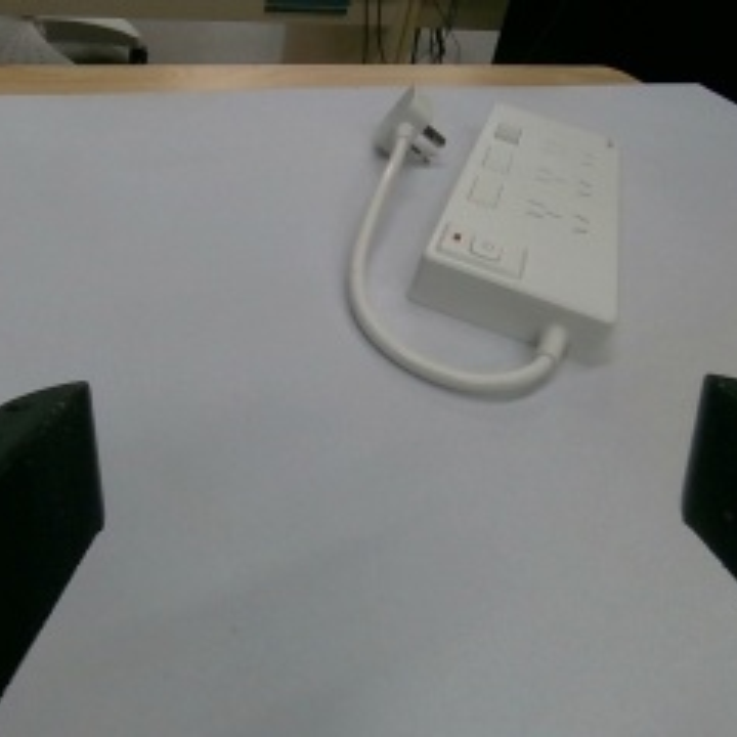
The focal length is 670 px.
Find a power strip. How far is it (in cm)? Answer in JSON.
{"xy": [520, 256], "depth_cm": 29.5}
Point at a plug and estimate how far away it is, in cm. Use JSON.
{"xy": [409, 112], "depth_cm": 38.1}
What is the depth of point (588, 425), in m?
0.26
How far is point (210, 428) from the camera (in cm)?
22.7
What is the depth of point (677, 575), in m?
0.21
